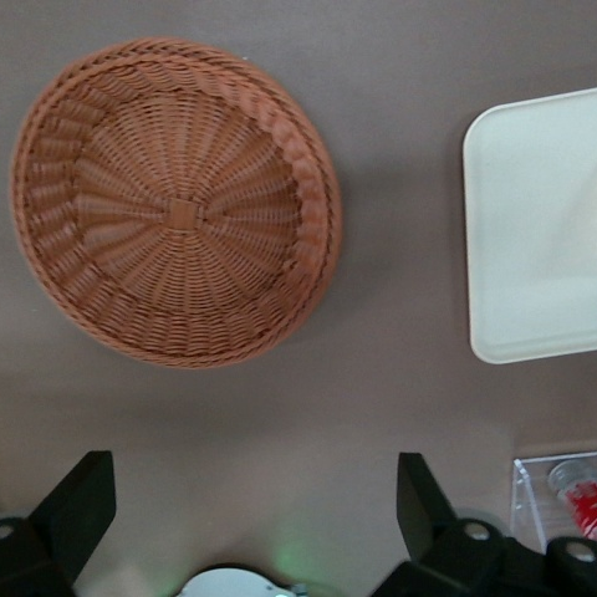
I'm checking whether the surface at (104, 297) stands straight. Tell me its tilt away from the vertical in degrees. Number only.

32

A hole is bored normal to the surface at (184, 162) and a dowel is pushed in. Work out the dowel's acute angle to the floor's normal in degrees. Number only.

5

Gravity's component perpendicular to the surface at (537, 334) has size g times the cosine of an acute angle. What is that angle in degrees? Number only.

1

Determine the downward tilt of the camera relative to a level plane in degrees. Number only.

67

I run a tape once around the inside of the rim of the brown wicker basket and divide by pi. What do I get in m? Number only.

0.274

